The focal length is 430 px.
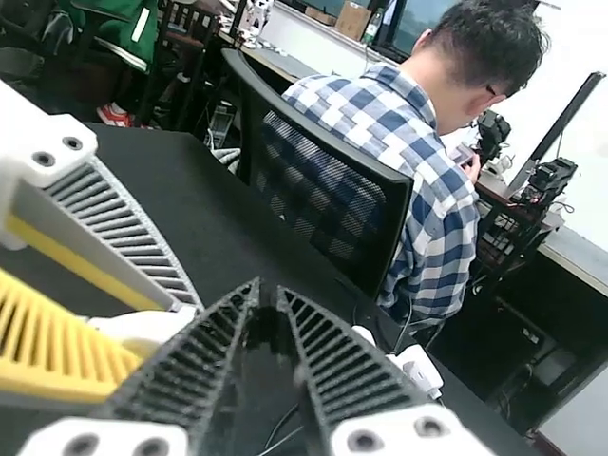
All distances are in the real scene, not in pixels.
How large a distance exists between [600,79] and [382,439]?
154.7 centimetres

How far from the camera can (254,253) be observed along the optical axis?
1.643 ft

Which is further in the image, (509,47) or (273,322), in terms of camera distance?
(509,47)

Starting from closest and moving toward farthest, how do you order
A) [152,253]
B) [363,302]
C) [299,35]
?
[152,253]
[363,302]
[299,35]

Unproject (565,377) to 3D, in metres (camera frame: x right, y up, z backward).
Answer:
(0.827, -0.478, -1.338)

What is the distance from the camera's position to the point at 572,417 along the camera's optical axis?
53.83 inches

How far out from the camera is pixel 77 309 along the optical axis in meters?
0.338

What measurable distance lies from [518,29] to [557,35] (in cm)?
97.3

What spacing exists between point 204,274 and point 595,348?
1.344 m

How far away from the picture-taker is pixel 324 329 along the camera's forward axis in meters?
0.106

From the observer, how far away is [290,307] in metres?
0.114

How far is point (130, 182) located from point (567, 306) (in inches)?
52.59

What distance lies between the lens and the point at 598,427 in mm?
1307

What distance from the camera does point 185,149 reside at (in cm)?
62.8

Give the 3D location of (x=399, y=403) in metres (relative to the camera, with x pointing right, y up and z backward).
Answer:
(0.020, -0.036, -0.086)

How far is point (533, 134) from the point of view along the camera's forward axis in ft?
4.679

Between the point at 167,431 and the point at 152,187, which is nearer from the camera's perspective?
the point at 167,431
